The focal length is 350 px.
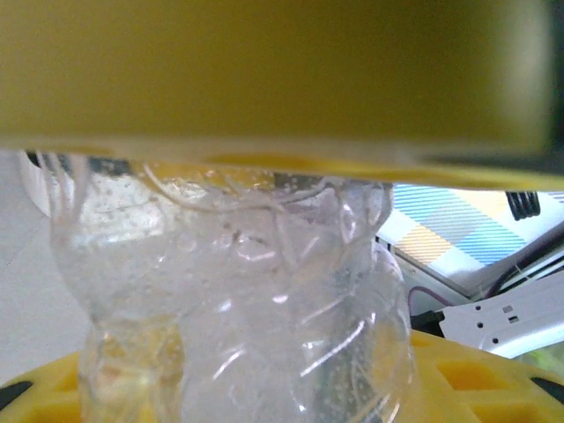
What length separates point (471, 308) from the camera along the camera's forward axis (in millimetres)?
363

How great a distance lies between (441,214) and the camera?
2.097 ft

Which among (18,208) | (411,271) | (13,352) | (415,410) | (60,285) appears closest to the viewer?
(415,410)

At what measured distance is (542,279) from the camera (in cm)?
33.4

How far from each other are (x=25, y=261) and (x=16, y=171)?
12.9 centimetres

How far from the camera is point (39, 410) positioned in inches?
2.21

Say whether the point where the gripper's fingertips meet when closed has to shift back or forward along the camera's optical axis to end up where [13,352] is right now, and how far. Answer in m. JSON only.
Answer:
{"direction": "forward", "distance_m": 0.211}

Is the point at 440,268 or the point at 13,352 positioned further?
the point at 440,268

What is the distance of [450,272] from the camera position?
717 mm

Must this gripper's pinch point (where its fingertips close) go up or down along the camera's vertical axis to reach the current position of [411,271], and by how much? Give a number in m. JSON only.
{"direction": "down", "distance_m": 0.085}

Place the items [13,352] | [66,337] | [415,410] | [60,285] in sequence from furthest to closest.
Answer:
1. [60,285]
2. [66,337]
3. [13,352]
4. [415,410]

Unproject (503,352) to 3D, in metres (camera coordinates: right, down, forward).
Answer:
(0.223, 0.137, 0.336)

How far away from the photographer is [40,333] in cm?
32.2

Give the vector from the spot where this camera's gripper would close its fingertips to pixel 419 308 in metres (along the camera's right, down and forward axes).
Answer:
(0.262, 0.143, 0.543)

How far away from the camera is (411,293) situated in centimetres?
65.6

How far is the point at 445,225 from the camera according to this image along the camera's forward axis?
2.139 ft

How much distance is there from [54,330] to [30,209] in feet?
0.50

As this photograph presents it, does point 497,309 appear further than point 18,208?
No

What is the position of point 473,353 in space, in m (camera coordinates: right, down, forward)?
(0.042, 0.030, 0.073)

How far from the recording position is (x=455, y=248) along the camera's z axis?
67.7 cm

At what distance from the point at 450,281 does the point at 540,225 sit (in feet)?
0.67

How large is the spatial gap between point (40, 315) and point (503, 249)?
726mm

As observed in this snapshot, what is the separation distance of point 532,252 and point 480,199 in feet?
0.50

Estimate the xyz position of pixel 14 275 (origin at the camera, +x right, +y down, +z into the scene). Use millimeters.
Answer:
(-263, 63, 343)

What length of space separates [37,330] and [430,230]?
2.077 ft

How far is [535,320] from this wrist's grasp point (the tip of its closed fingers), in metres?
0.33

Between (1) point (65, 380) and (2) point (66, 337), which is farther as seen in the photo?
(2) point (66, 337)
